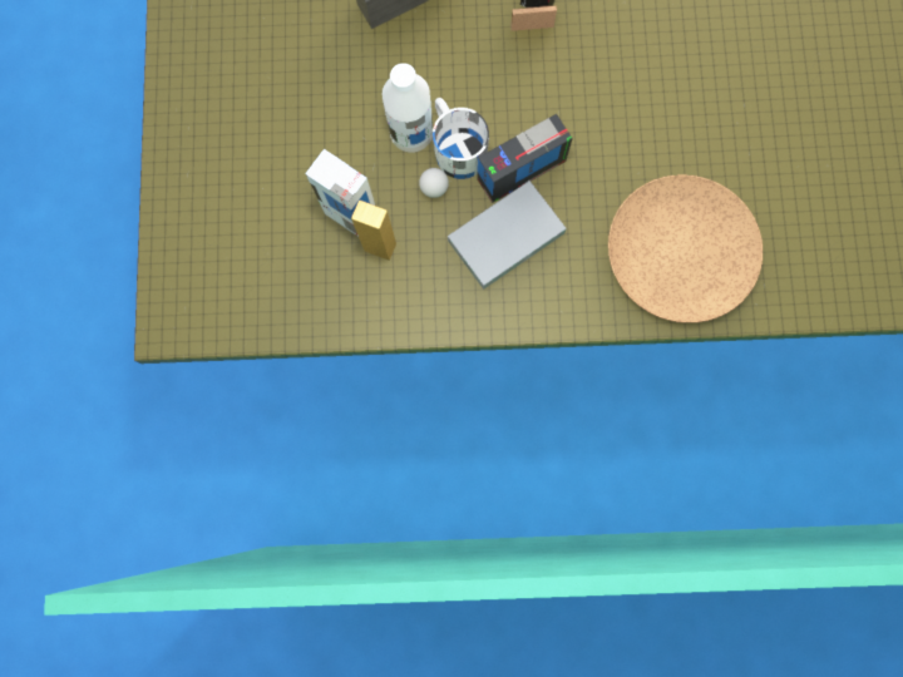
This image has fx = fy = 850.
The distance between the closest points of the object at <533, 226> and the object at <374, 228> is 7.0 cm.
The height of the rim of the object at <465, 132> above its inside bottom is 6.9 cm.
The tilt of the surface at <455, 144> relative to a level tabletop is 0°.
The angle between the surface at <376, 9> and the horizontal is 90°.
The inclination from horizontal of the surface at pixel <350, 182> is 0°.
